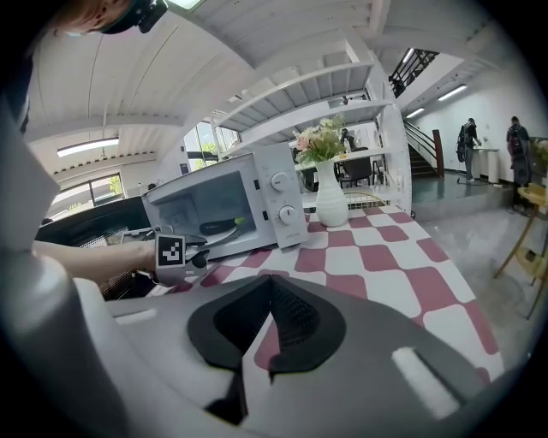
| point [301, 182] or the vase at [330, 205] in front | The vase at [330, 205] |
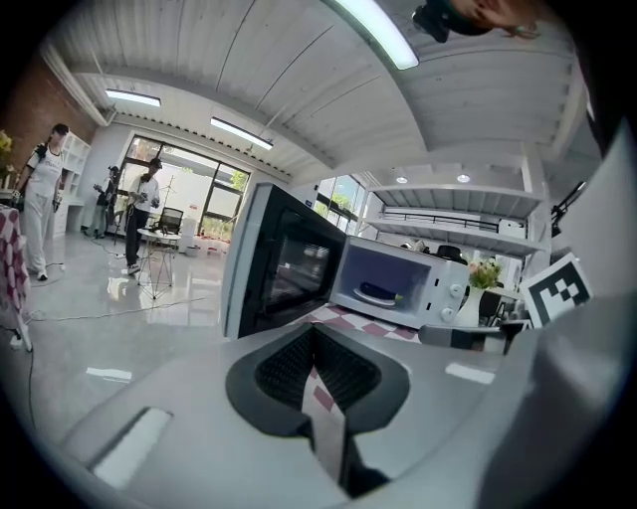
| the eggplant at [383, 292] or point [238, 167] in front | The eggplant at [383, 292] |
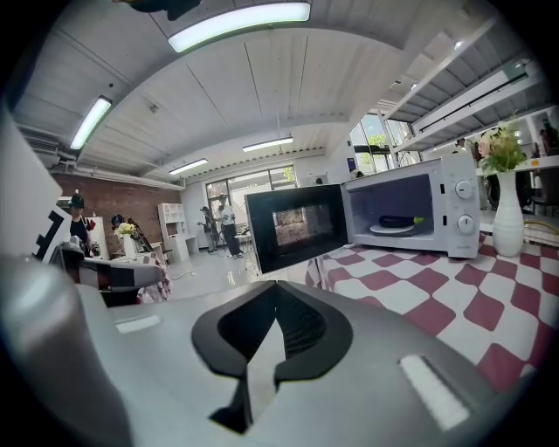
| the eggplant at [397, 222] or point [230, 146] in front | The eggplant at [397, 222] |
